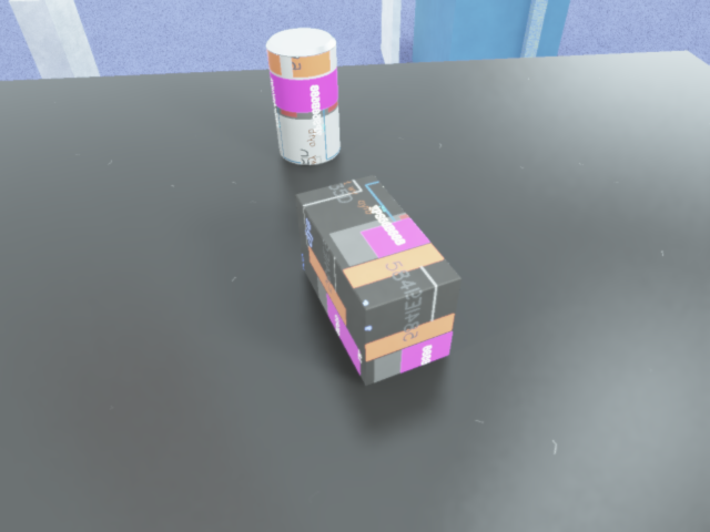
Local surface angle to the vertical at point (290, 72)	0°
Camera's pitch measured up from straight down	47°
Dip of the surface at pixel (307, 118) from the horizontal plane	90°
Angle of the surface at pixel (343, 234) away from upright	90°
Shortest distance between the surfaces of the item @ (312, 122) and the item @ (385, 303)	14 centimetres
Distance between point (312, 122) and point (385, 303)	28 centimetres
